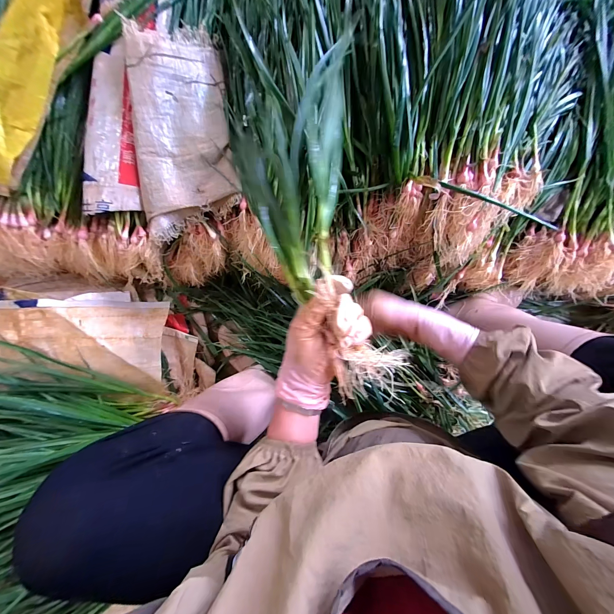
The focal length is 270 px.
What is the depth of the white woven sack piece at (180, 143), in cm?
50.2
